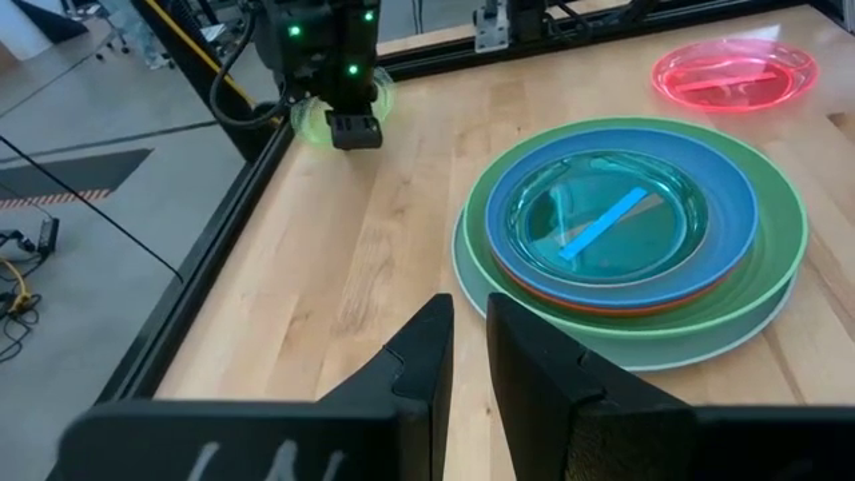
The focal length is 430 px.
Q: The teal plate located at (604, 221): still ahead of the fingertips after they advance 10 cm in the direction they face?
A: yes
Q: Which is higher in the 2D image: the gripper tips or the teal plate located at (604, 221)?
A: the teal plate located at (604, 221)
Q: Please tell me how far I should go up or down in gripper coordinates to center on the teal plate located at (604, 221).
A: down 5.2 cm
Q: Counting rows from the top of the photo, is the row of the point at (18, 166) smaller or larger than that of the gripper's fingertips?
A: smaller
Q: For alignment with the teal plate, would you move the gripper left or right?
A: right
